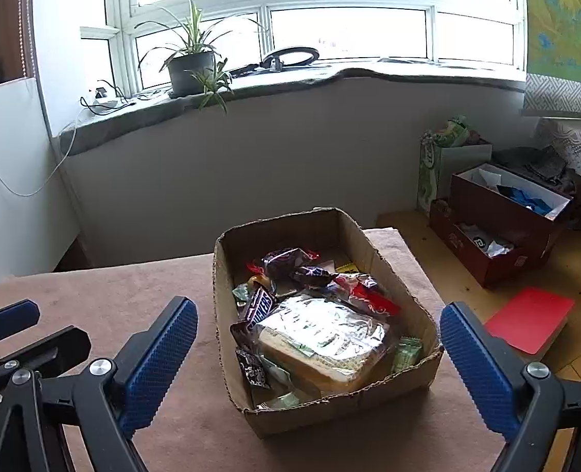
point [331, 133] vs point [486, 269] closest ... point [486, 269]
point [354, 416] vs point [262, 122] farther ... point [262, 122]
point [223, 238] vs point [159, 42] farther ... point [159, 42]
d(point [471, 272], point [331, 133]) ... 20.5 inches
sensor-to-point [471, 272] distance ... 27.0 inches
d(point [486, 269], point [262, 122]) ... 26.1 inches
